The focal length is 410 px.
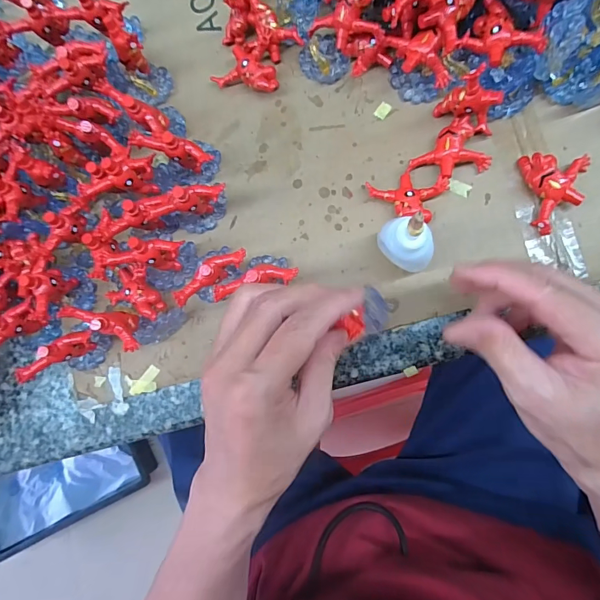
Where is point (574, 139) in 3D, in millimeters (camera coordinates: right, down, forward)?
(171, -100, 255)

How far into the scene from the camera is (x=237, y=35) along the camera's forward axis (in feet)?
0.953

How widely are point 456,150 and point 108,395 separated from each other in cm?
29.1

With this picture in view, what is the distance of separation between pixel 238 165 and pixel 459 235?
0.521 ft

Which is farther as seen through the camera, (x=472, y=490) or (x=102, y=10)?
(x=472, y=490)

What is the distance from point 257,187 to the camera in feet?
0.948

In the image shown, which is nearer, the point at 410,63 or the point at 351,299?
the point at 351,299

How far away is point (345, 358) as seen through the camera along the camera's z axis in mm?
276

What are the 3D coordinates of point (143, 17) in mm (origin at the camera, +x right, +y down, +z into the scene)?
(-119, -215, 312)

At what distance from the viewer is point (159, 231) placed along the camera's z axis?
293 mm

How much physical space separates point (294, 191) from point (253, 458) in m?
0.177

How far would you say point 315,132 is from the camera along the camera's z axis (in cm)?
28.5

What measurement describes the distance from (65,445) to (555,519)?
0.384 m

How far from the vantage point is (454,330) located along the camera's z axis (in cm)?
19.3

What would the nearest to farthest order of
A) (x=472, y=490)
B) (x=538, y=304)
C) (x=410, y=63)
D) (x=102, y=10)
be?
1. (x=538, y=304)
2. (x=410, y=63)
3. (x=102, y=10)
4. (x=472, y=490)

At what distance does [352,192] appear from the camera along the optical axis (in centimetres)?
27.7

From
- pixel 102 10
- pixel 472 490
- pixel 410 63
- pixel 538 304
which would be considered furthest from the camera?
pixel 472 490

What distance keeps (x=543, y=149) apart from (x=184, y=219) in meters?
0.241

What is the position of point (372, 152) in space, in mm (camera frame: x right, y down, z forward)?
(49, -100, 278)

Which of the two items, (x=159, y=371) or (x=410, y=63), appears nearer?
(x=410, y=63)

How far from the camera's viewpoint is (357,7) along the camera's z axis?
251mm

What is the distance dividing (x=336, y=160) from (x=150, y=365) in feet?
0.637

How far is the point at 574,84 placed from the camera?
253 mm
